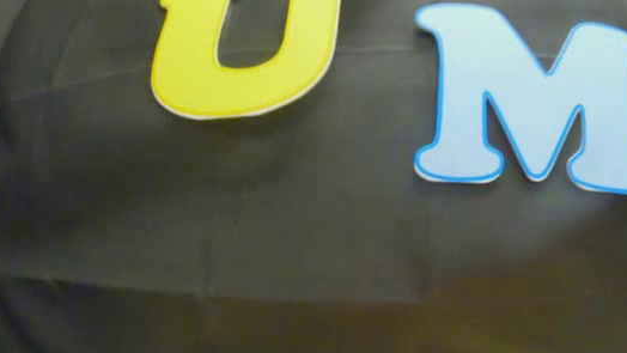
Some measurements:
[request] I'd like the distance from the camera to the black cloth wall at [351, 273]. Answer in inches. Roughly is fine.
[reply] Estimated at 20 in.
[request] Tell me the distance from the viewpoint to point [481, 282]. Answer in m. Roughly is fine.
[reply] 0.47 m, roughly.
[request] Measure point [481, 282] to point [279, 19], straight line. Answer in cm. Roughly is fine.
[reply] That's roughly 58 cm.
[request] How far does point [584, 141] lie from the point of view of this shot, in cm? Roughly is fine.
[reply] 48 cm from the camera.
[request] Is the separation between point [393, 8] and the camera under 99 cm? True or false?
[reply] True
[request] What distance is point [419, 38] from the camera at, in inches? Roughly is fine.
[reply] It's about 22 in away.
